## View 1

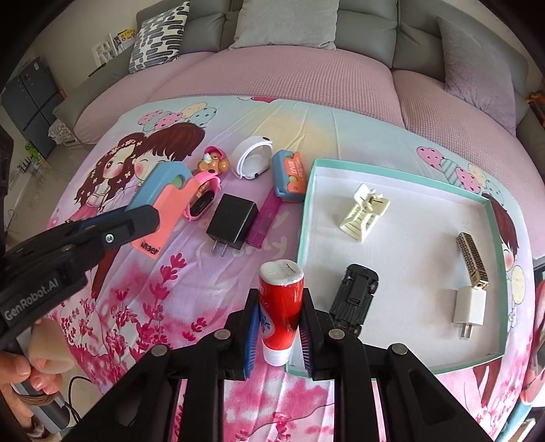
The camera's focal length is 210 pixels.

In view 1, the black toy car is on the right.
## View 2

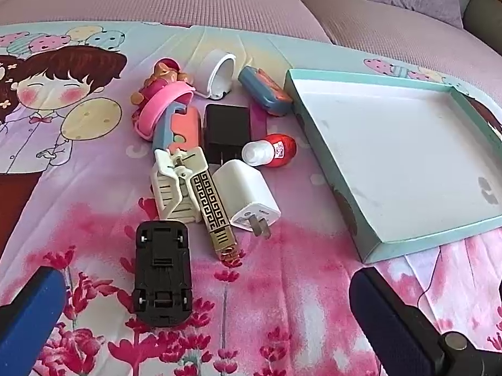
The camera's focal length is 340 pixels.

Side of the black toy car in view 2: left.
